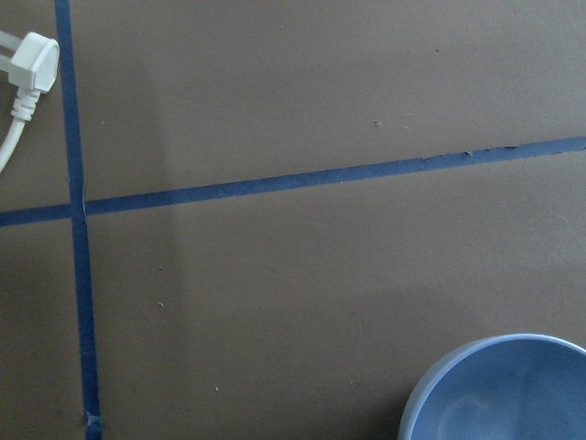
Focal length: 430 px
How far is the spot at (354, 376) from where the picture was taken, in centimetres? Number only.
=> 27.2
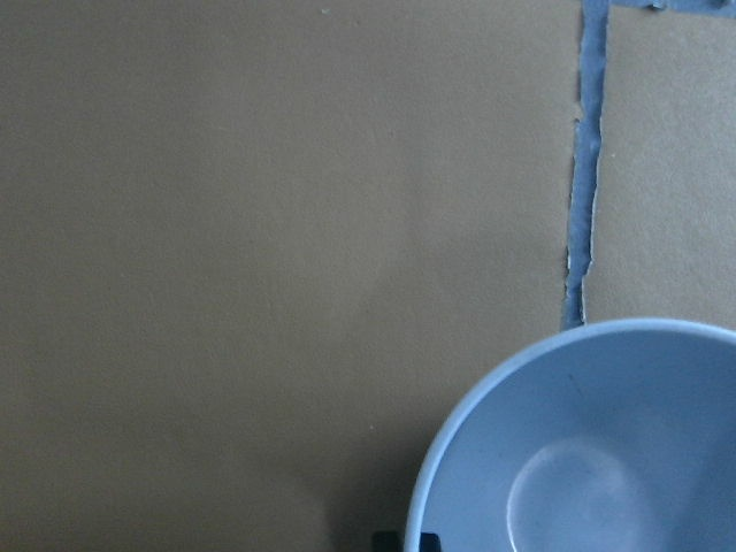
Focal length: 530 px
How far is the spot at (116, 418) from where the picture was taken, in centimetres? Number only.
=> 17.6
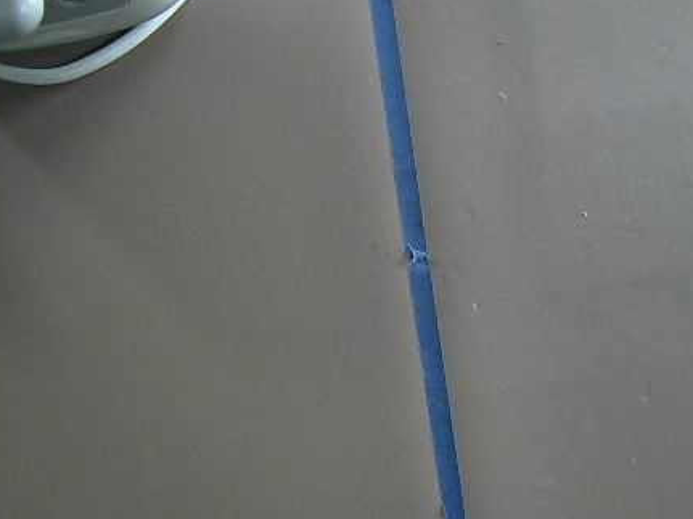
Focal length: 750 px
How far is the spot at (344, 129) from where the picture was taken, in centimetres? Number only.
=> 33.8
